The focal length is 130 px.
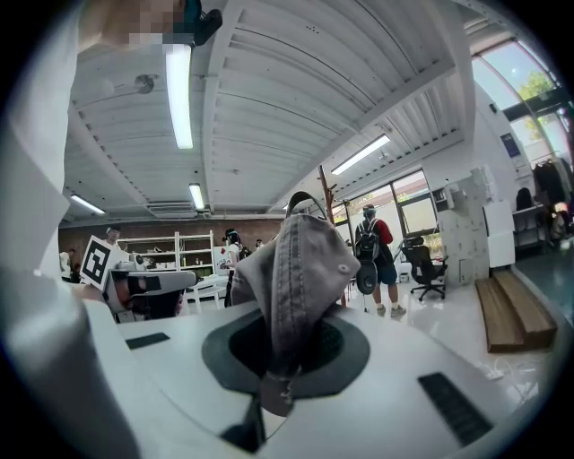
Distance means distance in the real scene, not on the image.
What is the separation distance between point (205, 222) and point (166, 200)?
1.50 meters

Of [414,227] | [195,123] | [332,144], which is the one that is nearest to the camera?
[195,123]

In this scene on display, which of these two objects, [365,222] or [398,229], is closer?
[365,222]

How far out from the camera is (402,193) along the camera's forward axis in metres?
2.95

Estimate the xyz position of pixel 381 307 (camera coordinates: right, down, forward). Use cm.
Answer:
(139.0, 116.0, 163.1)

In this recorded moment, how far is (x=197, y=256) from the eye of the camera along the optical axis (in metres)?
3.75

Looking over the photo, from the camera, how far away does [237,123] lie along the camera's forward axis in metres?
1.53

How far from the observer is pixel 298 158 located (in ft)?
8.34

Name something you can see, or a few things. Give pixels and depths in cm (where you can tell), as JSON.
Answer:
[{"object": "cap", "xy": [296, 268]}, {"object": "coat rack", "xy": [326, 192], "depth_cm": 89.3}]

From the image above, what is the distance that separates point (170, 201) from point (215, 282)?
296.0cm

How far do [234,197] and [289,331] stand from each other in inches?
170.66

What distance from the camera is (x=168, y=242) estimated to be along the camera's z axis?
353.7 centimetres

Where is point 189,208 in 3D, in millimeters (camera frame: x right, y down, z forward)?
(-3027, -677, 3579)

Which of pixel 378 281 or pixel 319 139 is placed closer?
pixel 378 281

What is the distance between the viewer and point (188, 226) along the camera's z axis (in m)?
4.04

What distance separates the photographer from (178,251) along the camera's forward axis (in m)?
3.18

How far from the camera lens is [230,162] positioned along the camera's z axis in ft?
7.72

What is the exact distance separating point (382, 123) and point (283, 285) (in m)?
2.84
